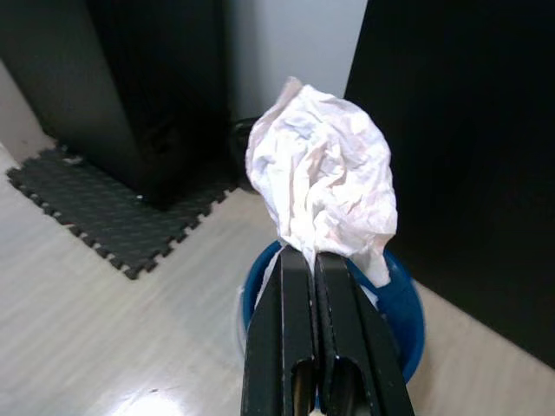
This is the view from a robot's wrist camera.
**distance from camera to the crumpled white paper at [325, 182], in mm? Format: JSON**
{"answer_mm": 118}

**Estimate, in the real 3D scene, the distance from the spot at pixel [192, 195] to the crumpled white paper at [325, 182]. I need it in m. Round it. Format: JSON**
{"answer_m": 0.93}

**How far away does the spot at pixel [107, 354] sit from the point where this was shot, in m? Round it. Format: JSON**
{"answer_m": 0.76}

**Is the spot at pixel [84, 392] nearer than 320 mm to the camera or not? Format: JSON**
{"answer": false}

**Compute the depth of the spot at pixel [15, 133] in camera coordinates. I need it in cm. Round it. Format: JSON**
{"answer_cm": 95}

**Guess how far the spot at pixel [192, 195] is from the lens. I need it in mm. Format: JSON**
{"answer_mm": 1014}

